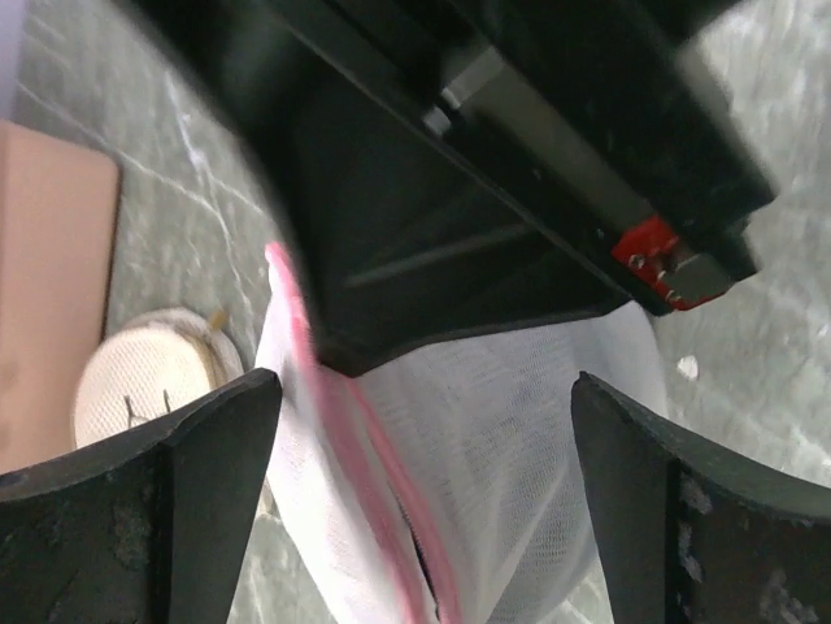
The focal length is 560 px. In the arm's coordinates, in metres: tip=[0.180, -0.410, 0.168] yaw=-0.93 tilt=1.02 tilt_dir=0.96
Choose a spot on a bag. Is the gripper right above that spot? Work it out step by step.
Bag: pixel (426, 473)
Where the gripper would land: (423, 381)
Error right in the picture ≈ 0.002 m
Error up in the picture ≈ -0.024 m
Picture right, in the arm's axes = (cos(yaw), sin(yaw)) = (cos(-0.93), sin(-0.93)) = (0.598, -0.802)
Picture up, in the arm's axes = (-sin(yaw), cos(yaw)) = (0.802, 0.598)
Move = error right × picture right + error up × picture up = 0.002 × (0.598, -0.802) + (-0.024) × (0.802, 0.598) = (-0.018, -0.016) m
Goal = tip + move = (0.180, -0.410) + (-0.018, -0.016) = (0.162, -0.426) m
Distance to move = √((-0.018)² + (-0.016)²) = 0.024 m
Lined up (within 0.02 m)? 0.024 ≥ 0.02, so no
